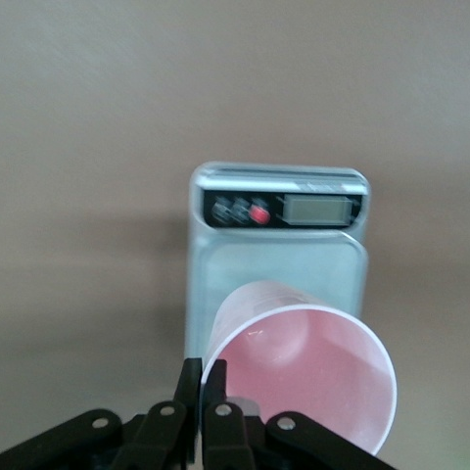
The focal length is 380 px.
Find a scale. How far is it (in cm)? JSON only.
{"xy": [287, 224], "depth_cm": 30.0}
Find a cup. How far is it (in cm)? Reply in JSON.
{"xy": [302, 356], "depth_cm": 22.3}
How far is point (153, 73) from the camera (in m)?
0.28
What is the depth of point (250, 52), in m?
0.28
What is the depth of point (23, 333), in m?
0.31
